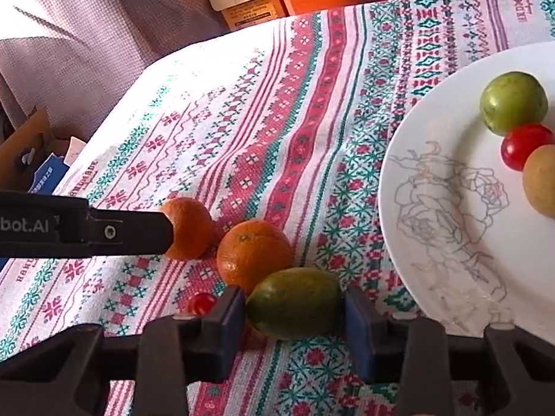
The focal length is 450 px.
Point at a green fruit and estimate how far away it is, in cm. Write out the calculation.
Pixel: (295, 304)
Opposite edges: (288, 269), (300, 338)
Apparent span = √((300 - 288)² + (338 - 269)²) = 70 px
True span ≈ 2.2 cm
Distance from the camera = focal length × true span / apparent span = 450 × 2.2 / 70 = 14.1 cm
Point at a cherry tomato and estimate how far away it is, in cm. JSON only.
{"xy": [523, 141], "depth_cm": 17.2}
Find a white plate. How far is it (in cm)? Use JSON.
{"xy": [472, 252], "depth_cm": 15.8}
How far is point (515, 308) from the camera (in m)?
0.134
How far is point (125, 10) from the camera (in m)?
0.501
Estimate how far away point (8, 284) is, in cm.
25.9
